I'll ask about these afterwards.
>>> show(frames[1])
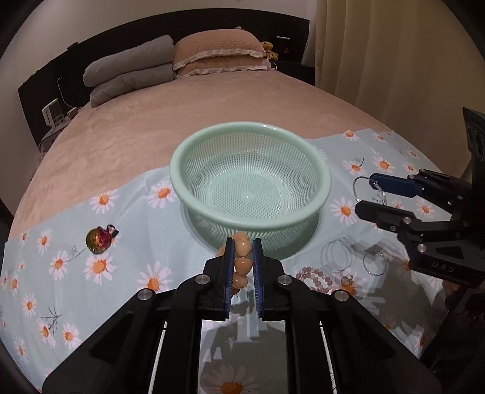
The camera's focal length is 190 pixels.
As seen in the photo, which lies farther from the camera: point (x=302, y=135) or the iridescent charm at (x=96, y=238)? point (x=302, y=135)
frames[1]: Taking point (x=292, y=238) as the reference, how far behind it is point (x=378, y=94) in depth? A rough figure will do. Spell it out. sixty-four centimetres
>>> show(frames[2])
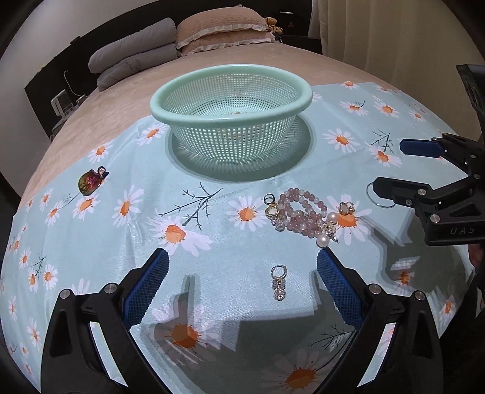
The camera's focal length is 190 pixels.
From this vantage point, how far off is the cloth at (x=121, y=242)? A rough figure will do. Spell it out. sixteen centimetres
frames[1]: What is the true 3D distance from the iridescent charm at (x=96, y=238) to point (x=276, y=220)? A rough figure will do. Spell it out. twenty-six centimetres
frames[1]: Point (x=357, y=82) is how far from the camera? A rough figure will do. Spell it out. one hundred centimetres
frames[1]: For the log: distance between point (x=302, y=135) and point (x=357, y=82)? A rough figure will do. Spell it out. one hundred sixteen centimetres
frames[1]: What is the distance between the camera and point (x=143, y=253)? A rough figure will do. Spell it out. twenty-two centimetres
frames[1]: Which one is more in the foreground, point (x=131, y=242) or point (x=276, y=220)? point (x=276, y=220)
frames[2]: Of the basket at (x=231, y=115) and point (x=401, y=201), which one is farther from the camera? the basket at (x=231, y=115)
